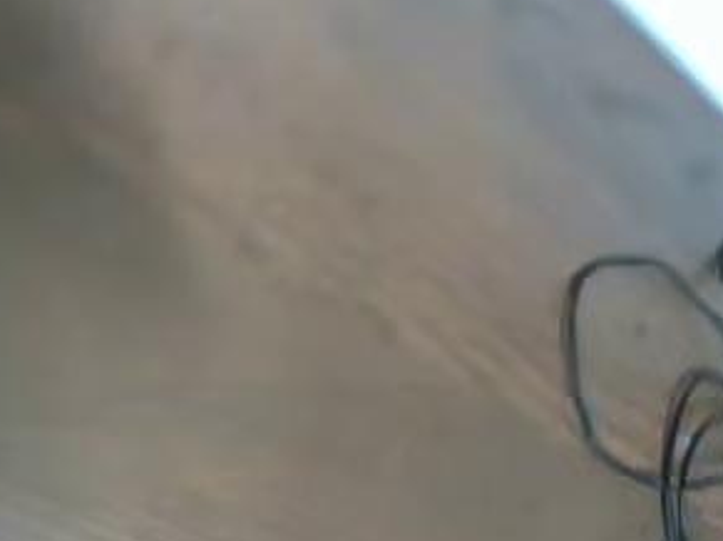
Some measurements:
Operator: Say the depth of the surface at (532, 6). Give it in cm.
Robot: 60.3 centimeters
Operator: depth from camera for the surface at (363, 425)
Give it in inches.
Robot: 16.4 inches
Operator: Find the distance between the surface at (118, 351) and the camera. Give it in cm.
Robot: 33.4 centimeters
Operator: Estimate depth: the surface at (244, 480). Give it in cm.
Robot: 36.3 centimeters
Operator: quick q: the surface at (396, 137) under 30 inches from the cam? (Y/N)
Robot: Y
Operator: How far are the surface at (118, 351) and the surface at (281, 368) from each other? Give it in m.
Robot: 0.086 meters
